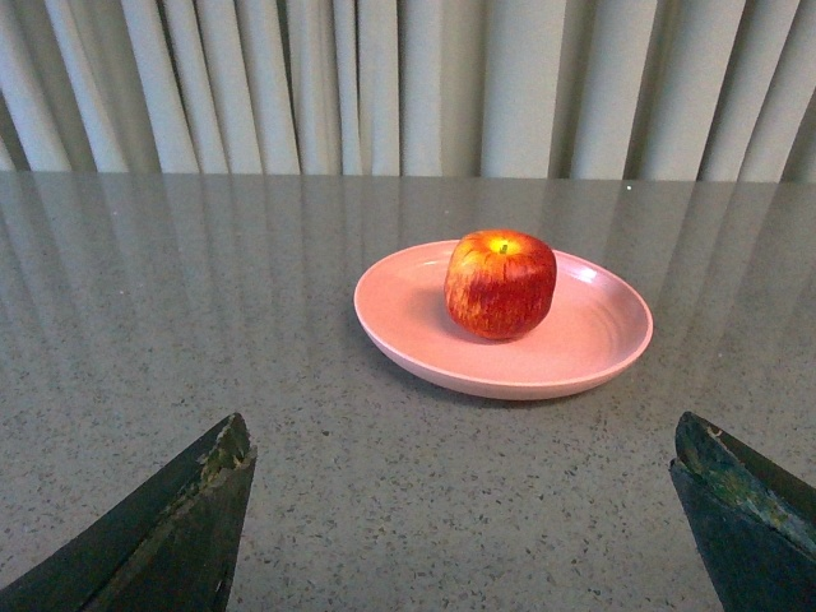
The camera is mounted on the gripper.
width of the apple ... 6.7 cm.
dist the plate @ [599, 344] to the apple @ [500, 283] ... 8.6 cm.
